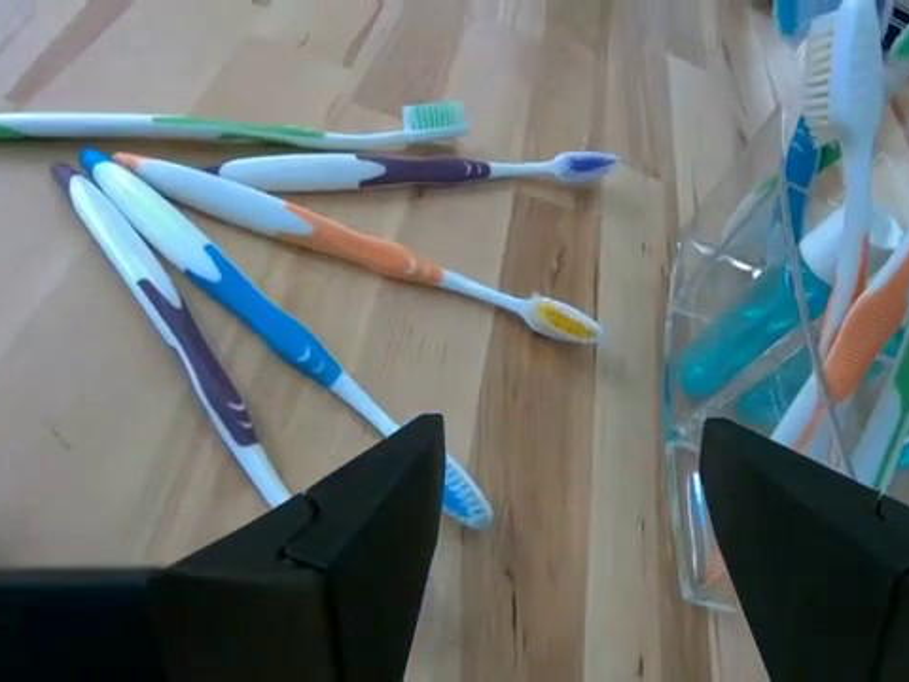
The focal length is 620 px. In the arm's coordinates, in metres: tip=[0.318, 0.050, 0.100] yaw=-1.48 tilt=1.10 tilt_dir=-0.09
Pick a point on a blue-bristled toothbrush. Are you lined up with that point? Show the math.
Blue-bristled toothbrush: pixel (169, 230)
Going straight down, the gripper lands at: (458, 617)
Error right in the picture ≈ -0.112 m
Error up in the picture ≈ 0.105 m
Picture right, in the arm's axes = (cos(yaw), sin(yaw)) = (cos(-1.48), sin(-1.48)) = (0.091, -0.996)
Picture up, in the arm's axes = (-sin(yaw), cos(yaw)) = (0.996, 0.091)
Move = error right * picture right + error up * picture up = -0.112 * (0.091, -0.996) + 0.105 * (0.996, 0.091) = (0.094, 0.121) m
Target = tip + move = (0.318, 0.050) + (0.094, 0.121) = (0.412, 0.171) m
Distance to move = sqrt(0.094^2 + 0.121^2) = 0.153 m
Lined up (within 0.02 m)? 0.153 >= 0.02, so no
